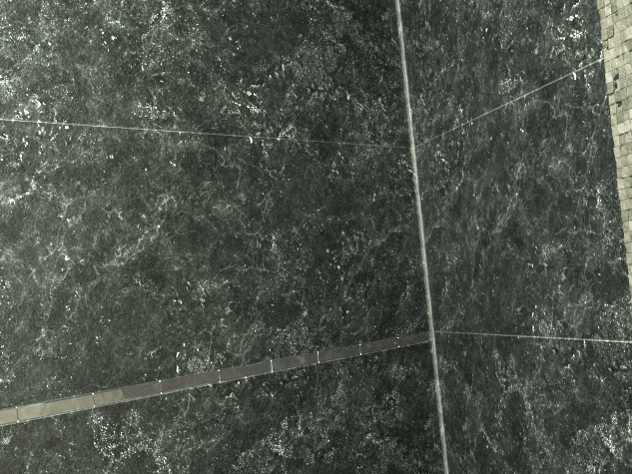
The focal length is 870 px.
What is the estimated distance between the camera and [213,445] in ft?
6.74

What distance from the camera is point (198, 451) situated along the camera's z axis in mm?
2031

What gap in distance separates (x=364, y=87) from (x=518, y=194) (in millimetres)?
687

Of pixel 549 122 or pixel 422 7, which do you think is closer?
pixel 549 122

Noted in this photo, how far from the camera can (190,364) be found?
6.70 ft

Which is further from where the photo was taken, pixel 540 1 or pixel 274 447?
pixel 274 447

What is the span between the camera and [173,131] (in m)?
2.08

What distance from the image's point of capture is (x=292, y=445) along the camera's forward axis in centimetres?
220

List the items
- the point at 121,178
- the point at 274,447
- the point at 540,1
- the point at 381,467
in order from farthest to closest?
the point at 381,467
the point at 274,447
the point at 121,178
the point at 540,1

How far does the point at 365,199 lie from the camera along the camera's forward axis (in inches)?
96.6

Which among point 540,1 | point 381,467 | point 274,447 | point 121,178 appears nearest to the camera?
point 540,1

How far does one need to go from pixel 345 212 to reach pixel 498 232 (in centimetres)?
47

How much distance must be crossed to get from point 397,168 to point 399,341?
0.50 m

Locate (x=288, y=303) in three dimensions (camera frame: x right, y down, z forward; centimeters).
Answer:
(-7, 17, 224)

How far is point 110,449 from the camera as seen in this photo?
1901mm

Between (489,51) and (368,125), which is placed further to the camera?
(368,125)

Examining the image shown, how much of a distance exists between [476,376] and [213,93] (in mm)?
976

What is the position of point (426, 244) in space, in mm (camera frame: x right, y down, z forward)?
(323, 23, 2566)

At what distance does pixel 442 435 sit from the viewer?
2559mm

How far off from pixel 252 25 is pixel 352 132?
393 millimetres

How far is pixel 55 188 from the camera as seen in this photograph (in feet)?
6.21

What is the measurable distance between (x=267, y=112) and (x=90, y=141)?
1.55 feet

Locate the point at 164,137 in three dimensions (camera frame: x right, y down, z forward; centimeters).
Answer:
(-33, -22, 207)
